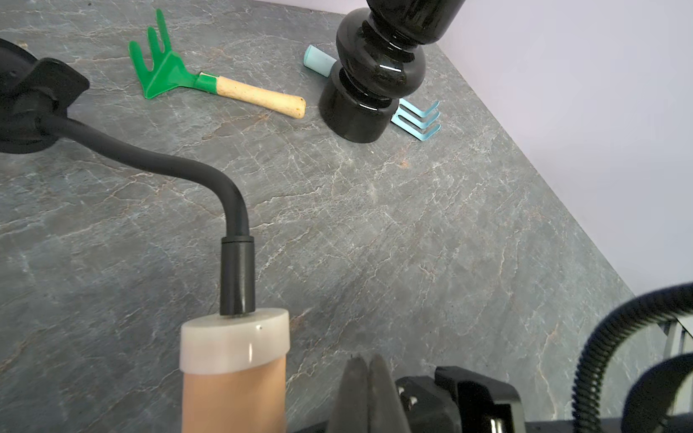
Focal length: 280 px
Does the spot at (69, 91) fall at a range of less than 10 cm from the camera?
No
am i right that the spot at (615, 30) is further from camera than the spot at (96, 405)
Yes
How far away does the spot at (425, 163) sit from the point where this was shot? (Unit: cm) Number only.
39.1
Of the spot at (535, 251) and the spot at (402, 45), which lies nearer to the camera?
spot at (402, 45)
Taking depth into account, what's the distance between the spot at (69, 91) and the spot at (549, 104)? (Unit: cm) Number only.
64.9
